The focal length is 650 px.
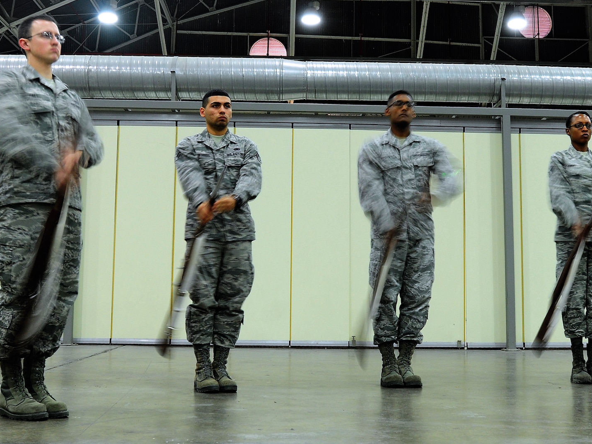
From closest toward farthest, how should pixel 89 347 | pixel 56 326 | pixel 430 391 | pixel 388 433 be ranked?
pixel 388 433 < pixel 56 326 < pixel 430 391 < pixel 89 347

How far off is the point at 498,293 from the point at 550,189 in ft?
9.78

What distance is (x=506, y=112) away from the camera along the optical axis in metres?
7.18

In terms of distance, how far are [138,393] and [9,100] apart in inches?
63.5

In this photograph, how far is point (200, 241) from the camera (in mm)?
3694

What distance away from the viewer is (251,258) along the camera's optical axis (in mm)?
3891

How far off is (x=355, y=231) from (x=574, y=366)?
3.37 metres

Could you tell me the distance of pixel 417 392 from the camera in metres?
3.59

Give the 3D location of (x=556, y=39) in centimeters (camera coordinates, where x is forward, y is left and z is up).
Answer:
(1733, -701, 490)

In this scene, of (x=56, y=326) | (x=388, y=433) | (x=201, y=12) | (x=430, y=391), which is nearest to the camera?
(x=388, y=433)

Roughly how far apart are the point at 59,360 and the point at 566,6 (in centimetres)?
1653

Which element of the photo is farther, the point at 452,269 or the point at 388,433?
the point at 452,269

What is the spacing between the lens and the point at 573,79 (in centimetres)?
727

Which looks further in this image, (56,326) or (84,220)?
(84,220)

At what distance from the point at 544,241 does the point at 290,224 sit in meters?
2.85

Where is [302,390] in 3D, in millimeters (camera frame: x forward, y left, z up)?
(3656, -38, -954)

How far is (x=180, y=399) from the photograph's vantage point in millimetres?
3294

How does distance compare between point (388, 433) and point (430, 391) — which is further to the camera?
point (430, 391)

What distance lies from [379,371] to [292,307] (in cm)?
242

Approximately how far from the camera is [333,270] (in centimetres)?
712

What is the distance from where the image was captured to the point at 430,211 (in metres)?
3.95

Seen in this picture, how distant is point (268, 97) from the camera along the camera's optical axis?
733cm

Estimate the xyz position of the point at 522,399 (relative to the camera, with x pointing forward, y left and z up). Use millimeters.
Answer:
(3322, -1181, -923)
